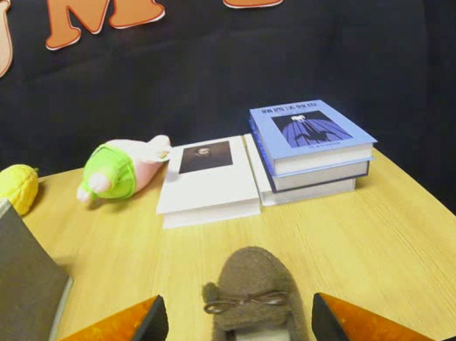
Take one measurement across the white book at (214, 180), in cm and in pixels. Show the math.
True span ≈ 16.0 cm
Edge pixels: (161, 189), (252, 174)
Span in pixels = √((252 − 161)² + (189 − 174)²) = 92 px
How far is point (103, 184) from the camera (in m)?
0.455
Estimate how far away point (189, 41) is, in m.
0.649
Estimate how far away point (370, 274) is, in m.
0.296
